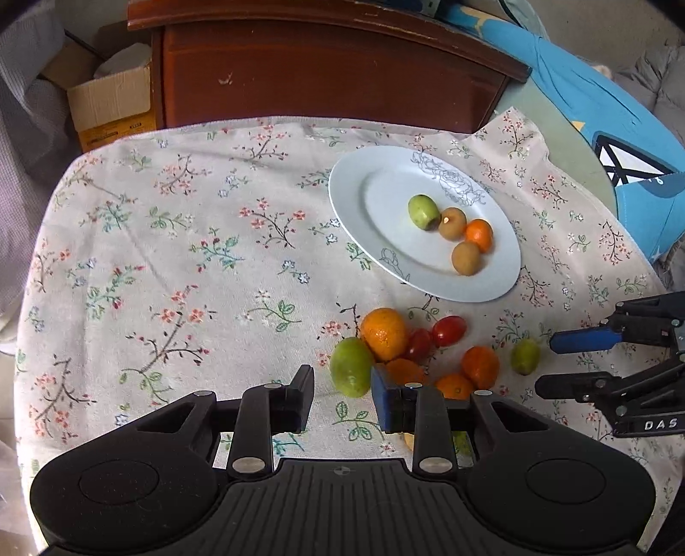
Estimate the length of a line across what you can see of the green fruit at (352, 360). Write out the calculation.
Actual span ≈ 3.5 cm
Opposite edges: (346, 396), (356, 338)
Apparent span = √((356 - 346)² + (396 - 338)²) = 59 px
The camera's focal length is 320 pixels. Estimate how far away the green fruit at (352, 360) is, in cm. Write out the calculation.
Distance = focal length × actual span / apparent span = 320 × 3.5 / 59 = 19.0 cm
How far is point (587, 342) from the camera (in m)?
0.185
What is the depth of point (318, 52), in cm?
25.1
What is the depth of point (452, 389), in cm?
18.2
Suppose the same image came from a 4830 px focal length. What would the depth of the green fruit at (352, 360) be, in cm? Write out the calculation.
Distance = focal length × actual span / apparent span = 4830 × 3.5 / 59 = 286.5 cm
